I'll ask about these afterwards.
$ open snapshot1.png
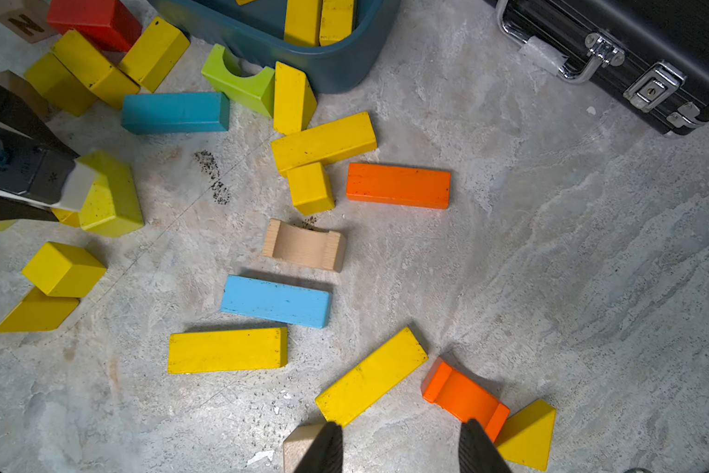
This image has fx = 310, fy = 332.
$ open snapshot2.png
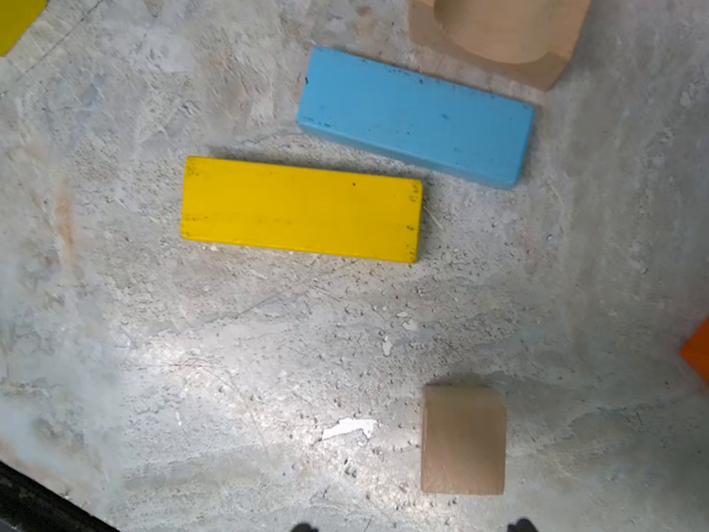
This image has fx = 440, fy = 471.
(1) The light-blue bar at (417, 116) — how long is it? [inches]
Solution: 3.4 in
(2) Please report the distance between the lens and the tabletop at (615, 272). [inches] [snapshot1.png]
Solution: 10.9 in
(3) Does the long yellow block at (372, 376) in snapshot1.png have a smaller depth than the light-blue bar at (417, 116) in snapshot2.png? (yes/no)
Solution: no
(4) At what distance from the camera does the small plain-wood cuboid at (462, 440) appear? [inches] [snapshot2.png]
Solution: 6.1 in
